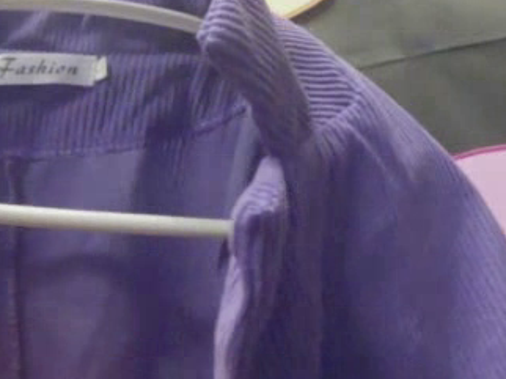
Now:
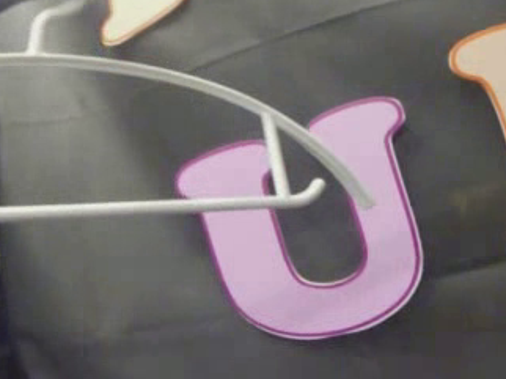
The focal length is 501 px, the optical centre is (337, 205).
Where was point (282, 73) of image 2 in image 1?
[424, 96]
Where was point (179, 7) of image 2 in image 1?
[321, 4]
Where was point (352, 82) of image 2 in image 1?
out of view
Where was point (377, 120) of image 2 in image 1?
out of view
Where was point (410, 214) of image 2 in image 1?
out of view
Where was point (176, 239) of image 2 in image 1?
hidden
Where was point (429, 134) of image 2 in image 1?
out of view
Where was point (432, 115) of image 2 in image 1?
out of view
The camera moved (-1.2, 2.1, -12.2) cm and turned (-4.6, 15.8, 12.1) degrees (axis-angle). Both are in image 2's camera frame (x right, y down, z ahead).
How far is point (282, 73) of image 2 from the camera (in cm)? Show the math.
Same point in image 1: (424, 96)
Lens distortion: too large to triangulate
Depth by eye ≈ 61.3 cm
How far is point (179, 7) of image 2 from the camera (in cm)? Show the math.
Same point in image 1: (321, 4)
Lens distortion: too large to triangulate
Depth by eye ≈ 66.4 cm
